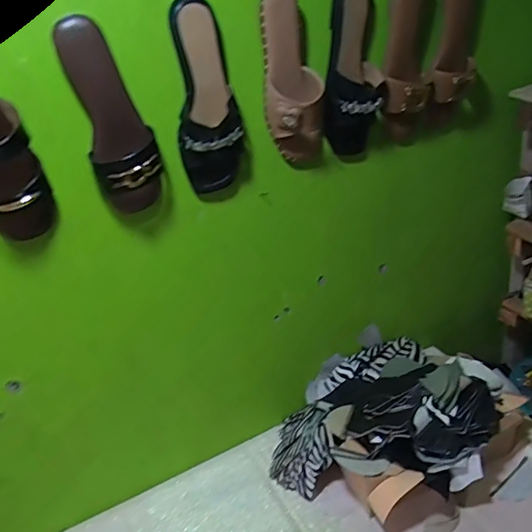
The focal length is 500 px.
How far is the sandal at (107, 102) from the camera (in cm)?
65.7
